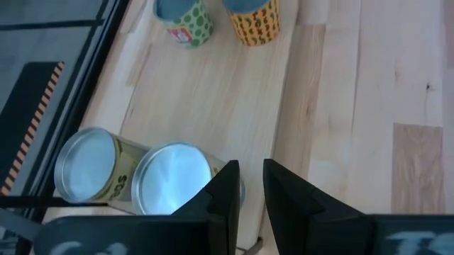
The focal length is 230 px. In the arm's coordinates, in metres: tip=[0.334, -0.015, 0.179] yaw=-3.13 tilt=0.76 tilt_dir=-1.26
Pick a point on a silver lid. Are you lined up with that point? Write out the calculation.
Silver lid: pixel (172, 176)
Spot straight below the gripper: (281, 200)
Error right in the image ≈ -0.071 m
Error up in the image ≈ 0.009 m
Image right, in the arm's axes = (cos(yaw), sin(yaw)) = (cos(-3.13), sin(-3.13)) = (-1.000, -0.012)
Image up, in the arm's axes = (-sin(yaw), cos(yaw)) = (0.012, -1.000)
Move = error right · image right + error up · image up = -0.071 · (-1.000, -0.012) + 0.009 · (0.012, -1.000) = (0.071, -0.008) m
Target = tip + move = (0.334, -0.015) + (0.071, -0.008) = (0.405, -0.023) m
Distance to move = √(0.071² + (-0.008)²) = 0.071 m
Lined up (within 0.02 m)? 0.071 ≥ 0.02, so no
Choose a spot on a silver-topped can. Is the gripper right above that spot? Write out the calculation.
Silver-topped can: pixel (98, 159)
Spot straight below the gripper: (281, 200)
Error right in the image ≈ -0.147 m
Error up in the image ≈ 0.028 m
Image right, in the arm's axes = (cos(yaw), sin(yaw)) = (cos(-3.13), sin(-3.13)) = (-1.000, -0.012)
Image up, in the arm's axes = (-sin(yaw), cos(yaw)) = (0.012, -1.000)
Move = error right · image right + error up · image up = -0.147 · (-1.000, -0.012) + 0.028 · (0.012, -1.000) = (0.147, -0.026) m
Target = tip + move = (0.334, -0.015) + (0.147, -0.026) = (0.481, -0.041) m
Distance to move = √(0.147² + (-0.026)²) = 0.149 m
Lined up (within 0.02 m)? 0.149 ≥ 0.02, so no
